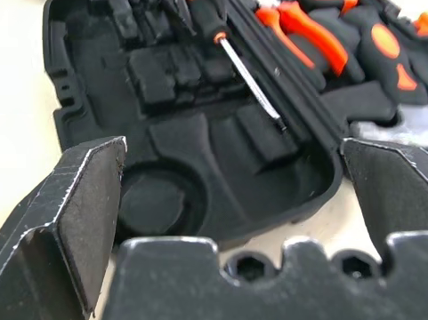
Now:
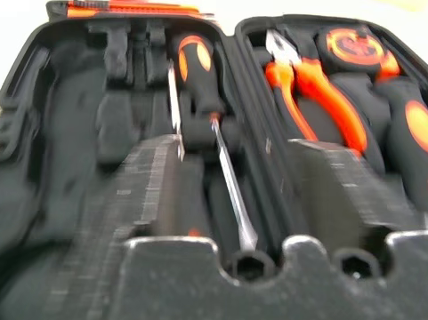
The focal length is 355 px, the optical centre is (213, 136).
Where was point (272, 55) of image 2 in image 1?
[256, 2]
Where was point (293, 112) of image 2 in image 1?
[286, 43]
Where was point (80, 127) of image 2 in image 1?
[114, 83]
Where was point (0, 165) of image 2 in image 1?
[73, 116]
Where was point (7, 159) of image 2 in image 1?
[77, 111]
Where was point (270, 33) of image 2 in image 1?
out of view
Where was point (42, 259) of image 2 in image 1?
[133, 179]
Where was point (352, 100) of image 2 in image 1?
[329, 28]
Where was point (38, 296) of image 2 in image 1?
[142, 203]
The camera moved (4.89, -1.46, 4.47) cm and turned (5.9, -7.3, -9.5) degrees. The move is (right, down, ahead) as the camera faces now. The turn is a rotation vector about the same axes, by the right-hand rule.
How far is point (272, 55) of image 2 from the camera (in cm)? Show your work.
Match in image 1: (256, 2)
Lens distortion: small
With the camera's turn undone = (256, 2) rotated by (-5.9, 7.3, 9.5) degrees = (319, 52)
Shift in x = 319 - 272 = 47 px
Pixels from centre = 319 - 213 = 106 px
Depth = (focal length × move right - pixels from centre × move ahead) / shift = (355 × 4.89 - 106 × 4.47) / 47 = (1735.95 - 473.82) / 47 = 1262.13 / 47 = 26.9 cm
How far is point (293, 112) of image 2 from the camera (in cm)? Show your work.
Match in image 1: (286, 43)
Lens distortion: small
With the camera's turn undone = (286, 43) rotated by (-5.9, 7.3, 9.5) degrees = (344, 96)
Shift in x = 344 - 293 = 51 px
Pixels from centre = 344 - 213 = 131 px
Depth = (focal length × move right - pixels from centre × move ahead) / shift = (355 × 4.89 - 131 × 4.47) / 51 = (1735.95 - 585.57) / 51 = 1150.38 / 51 = 22.6 cm
